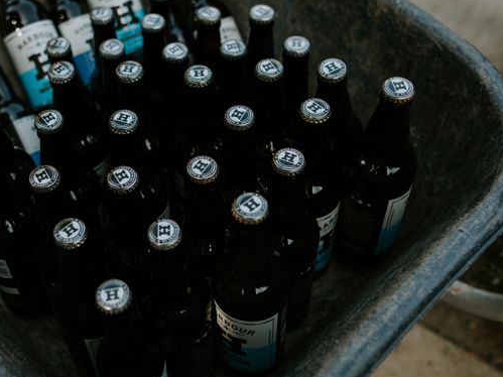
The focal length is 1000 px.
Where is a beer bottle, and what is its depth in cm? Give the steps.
Position in the image: (251, 289)
Endpoints: (249, 193), (251, 372)
Span in the image = √((251 - 249)² + (372 - 193)²) = 179 px
Actual span ≈ 16.2 cm
Distance from the camera = focal length × actual span / span in the image = 1000 × 16.2 / 179 = 90.5 cm
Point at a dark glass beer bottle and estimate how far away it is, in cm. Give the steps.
Position in the image: (382, 175)
Endpoints: (364, 256), (400, 77)
Span in the image = √((400 - 364)² + (256 - 77)²) = 183 px
Actual span ≈ 17.8 cm
Distance from the camera = focal length × actual span / span in the image = 1000 × 17.8 / 183 = 97.3 cm
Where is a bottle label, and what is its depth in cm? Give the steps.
Position in the image: (32, 59)
Endpoints: (29, 24), (37, 108)
Span in the image = √((37 - 29)² + (108 - 24)²) = 84 px
Actual span ≈ 9.0 cm
Distance from the camera = focal length × actual span / span in the image = 1000 × 9.0 / 84 = 107.1 cm
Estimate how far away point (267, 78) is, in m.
0.962
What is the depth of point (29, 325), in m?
1.020
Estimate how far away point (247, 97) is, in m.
1.036
